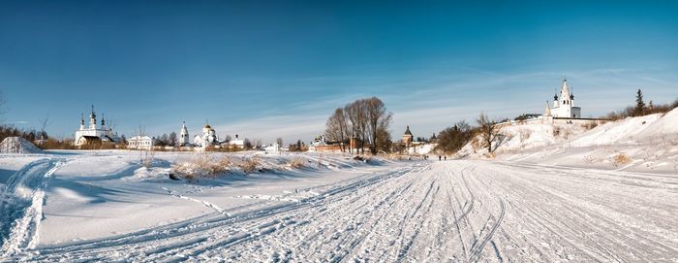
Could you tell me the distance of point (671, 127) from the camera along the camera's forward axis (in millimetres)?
37719

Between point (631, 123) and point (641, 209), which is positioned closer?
point (641, 209)

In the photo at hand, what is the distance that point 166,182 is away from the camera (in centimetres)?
927

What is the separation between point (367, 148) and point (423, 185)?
57.5 meters

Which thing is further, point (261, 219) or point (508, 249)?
point (261, 219)

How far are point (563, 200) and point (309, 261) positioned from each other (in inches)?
266

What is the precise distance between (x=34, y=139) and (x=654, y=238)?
22.2 m

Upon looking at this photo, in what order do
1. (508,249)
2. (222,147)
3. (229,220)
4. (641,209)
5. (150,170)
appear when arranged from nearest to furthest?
(508,249)
(229,220)
(641,209)
(150,170)
(222,147)

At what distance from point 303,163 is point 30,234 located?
1467 cm

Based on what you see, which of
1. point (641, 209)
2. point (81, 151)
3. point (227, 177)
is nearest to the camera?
point (641, 209)

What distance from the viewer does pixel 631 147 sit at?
90.0ft

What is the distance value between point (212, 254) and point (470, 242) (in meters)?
2.78

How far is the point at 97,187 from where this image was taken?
7199 mm

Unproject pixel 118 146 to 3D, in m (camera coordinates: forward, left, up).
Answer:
(23.00, 12.76, -0.84)

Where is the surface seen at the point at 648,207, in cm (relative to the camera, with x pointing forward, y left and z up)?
(718, -559, -136)

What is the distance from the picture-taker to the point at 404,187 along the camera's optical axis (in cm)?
1115

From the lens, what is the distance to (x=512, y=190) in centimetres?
1038

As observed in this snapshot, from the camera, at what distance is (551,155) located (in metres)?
36.6

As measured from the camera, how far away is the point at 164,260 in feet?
11.7

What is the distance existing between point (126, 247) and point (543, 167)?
26.1 m

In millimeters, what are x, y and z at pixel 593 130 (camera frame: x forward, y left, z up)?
(60125, -38484, 147)

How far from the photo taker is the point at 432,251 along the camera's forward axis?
4.06 meters

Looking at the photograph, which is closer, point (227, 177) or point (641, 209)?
point (641, 209)
